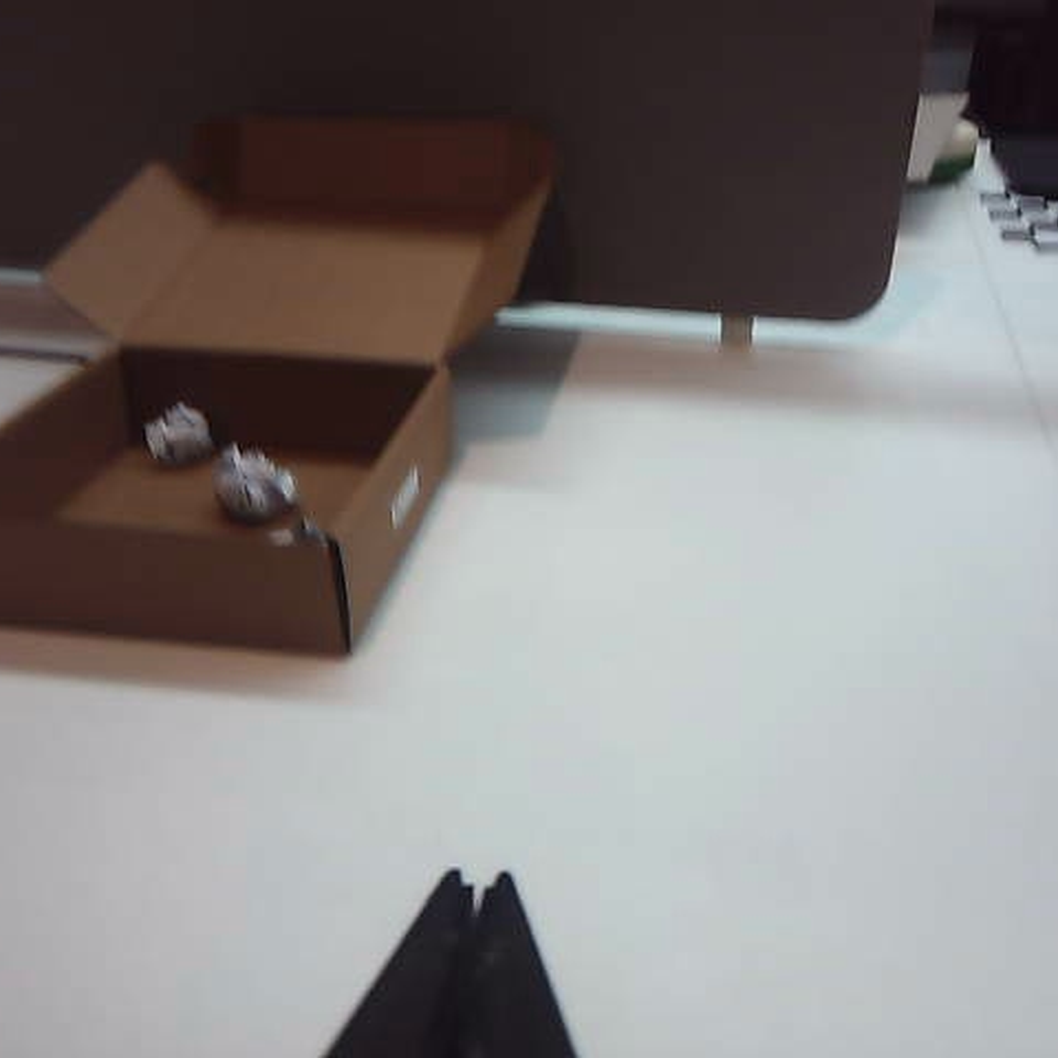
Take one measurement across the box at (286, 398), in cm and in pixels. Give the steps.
Actual size ~ 26.5 cm
Endpoints: (50, 272), (439, 480)
Size in the image = sqrt((439 - 50)**2 + (480 - 272)**2) = 441 px
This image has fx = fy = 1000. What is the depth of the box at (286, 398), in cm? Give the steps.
Distance = focal length * actual size / size in the image = 1000 * 26.5 / 441 = 60.1 cm
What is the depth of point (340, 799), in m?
0.378
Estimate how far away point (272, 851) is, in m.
0.357
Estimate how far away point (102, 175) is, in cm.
77.8
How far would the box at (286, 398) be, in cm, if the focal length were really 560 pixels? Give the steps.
Distance = focal length * actual size / size in the image = 560 * 26.5 / 441 = 33.7 cm
